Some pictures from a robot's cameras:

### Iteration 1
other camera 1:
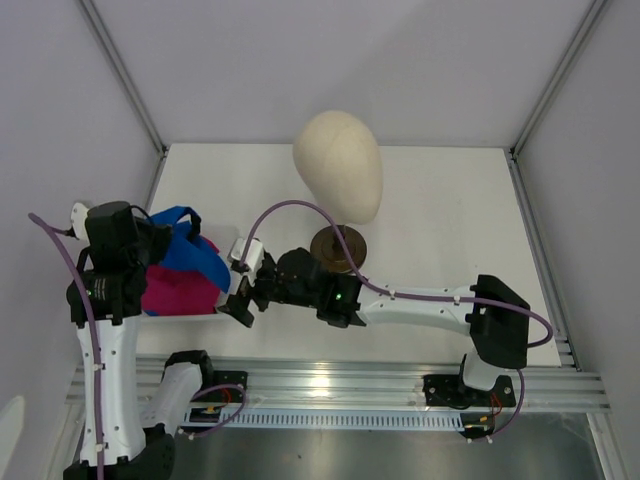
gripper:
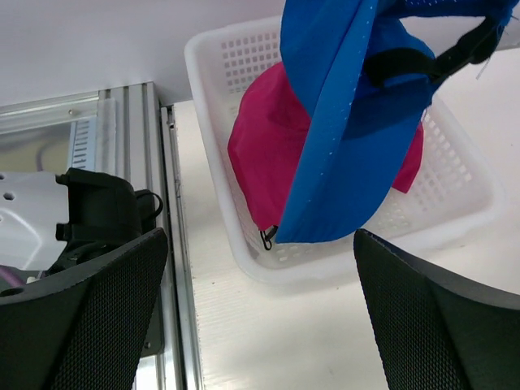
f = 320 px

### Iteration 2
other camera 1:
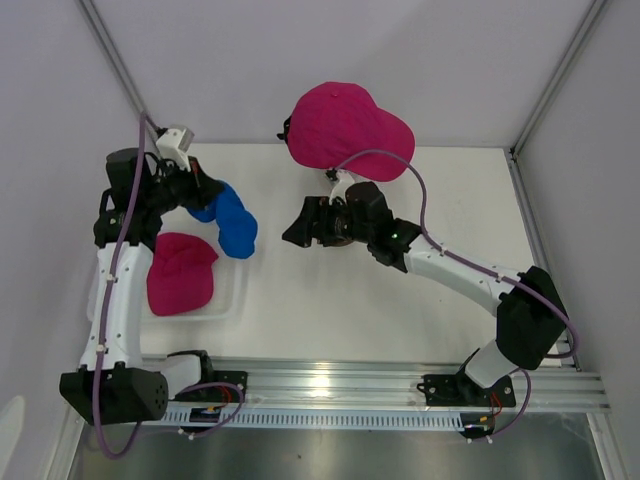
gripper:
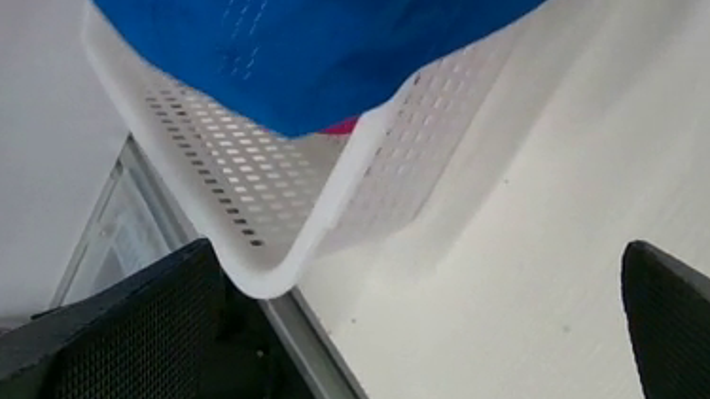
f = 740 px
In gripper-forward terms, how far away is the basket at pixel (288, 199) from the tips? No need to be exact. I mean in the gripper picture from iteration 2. Around 19cm
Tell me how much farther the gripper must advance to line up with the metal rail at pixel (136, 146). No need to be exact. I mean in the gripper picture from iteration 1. Around 27cm
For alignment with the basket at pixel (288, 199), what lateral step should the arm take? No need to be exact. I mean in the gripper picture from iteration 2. 8cm to the left
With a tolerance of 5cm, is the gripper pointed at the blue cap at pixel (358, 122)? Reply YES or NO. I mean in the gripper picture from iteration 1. NO
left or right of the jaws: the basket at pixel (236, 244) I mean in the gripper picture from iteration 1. Left
